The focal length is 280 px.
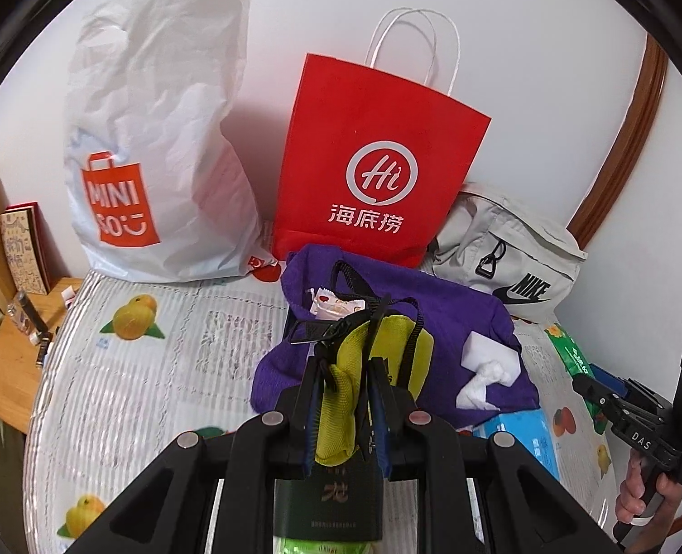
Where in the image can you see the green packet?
[573, 356]

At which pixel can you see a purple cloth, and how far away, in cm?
(458, 315), 39.5 cm

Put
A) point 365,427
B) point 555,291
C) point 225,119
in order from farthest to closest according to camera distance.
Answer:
1. point 555,291
2. point 225,119
3. point 365,427

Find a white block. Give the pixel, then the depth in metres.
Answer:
(485, 356), 0.307 metres

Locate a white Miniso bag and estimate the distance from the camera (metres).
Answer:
(159, 161), 0.174 metres

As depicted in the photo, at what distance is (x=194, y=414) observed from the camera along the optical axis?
0.688ft

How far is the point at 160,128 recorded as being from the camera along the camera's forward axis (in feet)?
0.529

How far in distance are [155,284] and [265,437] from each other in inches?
12.33

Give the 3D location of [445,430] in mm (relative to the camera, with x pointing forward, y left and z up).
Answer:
(65, -29, -42)

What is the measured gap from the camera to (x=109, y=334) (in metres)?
0.228

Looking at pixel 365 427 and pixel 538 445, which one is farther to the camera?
pixel 538 445

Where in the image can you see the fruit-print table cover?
(145, 365)

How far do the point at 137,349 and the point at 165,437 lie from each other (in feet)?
0.331

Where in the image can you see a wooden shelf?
(14, 356)

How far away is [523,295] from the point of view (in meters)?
0.403

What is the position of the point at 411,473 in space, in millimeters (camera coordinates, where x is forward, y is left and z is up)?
(60, -19, -53)

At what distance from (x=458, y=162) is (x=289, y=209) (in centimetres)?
21.9

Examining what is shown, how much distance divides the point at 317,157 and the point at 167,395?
29.1cm

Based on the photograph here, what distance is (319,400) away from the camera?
0.305 feet

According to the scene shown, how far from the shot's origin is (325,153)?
0.283 m

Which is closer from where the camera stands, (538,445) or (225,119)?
(538,445)

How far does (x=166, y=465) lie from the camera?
49 millimetres

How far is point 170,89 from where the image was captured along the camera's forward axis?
14.6cm
